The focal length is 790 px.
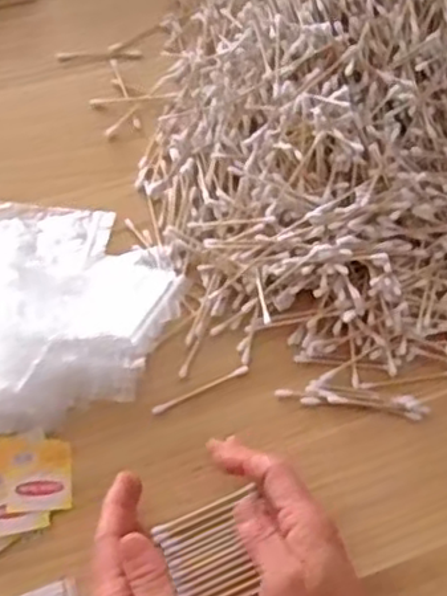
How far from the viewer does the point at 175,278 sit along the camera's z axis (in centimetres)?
53.6

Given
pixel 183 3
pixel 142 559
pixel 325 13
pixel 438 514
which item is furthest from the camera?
pixel 183 3

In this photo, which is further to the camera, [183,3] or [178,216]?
[183,3]

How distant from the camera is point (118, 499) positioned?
1.454 feet

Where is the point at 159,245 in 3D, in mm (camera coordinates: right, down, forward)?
(-44, -37, 560)

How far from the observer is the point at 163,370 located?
0.516m

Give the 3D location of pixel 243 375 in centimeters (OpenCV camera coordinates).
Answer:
(1.3, 5.1, 52.6)

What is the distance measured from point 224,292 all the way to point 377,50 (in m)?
0.206

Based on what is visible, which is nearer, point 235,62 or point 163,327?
point 163,327

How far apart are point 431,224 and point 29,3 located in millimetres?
383

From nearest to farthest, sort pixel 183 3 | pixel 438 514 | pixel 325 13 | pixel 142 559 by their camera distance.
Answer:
pixel 142 559, pixel 438 514, pixel 325 13, pixel 183 3

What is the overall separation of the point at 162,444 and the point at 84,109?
0.892 ft

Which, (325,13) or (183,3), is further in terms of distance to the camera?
(183,3)

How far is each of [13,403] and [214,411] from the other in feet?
0.403

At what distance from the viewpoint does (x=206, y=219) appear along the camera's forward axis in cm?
56.1

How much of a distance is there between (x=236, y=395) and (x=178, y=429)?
0.044 meters

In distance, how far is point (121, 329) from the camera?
511 millimetres

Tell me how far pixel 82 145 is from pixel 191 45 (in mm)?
118

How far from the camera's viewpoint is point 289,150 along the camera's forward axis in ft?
1.738

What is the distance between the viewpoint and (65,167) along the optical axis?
1.958ft

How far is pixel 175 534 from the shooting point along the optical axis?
0.480 m

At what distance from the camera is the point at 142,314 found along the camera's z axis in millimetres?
518

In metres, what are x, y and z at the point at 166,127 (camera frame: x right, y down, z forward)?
(-0.043, -0.130, 0.602)
